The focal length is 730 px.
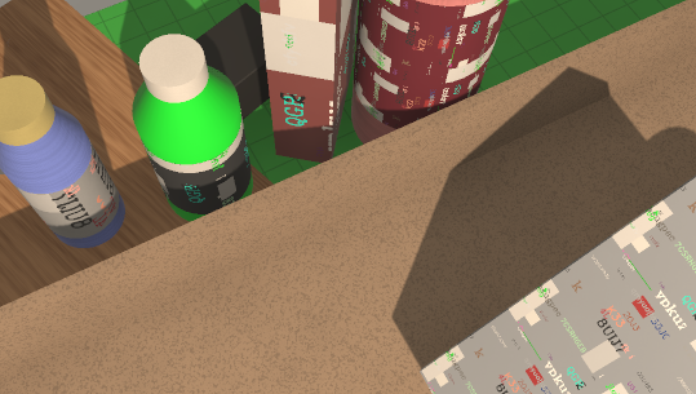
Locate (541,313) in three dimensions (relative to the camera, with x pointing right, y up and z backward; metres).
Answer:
(0.087, -0.052, -0.325)

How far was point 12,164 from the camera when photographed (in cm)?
34.9

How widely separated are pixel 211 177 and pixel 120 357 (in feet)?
0.369

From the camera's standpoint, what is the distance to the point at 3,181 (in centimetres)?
44.9

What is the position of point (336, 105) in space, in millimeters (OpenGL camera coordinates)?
(-7, 53, -422)

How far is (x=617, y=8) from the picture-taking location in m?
0.528

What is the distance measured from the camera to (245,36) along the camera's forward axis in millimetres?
455

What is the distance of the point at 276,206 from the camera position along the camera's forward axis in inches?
14.91

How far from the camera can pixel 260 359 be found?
1.325 ft

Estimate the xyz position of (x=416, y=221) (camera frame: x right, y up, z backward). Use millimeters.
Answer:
(42, -15, -445)

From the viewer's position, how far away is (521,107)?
1.414 ft

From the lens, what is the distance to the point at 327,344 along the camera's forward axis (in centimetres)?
40.9

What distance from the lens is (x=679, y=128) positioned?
0.481 metres

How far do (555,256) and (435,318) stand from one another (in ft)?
0.277
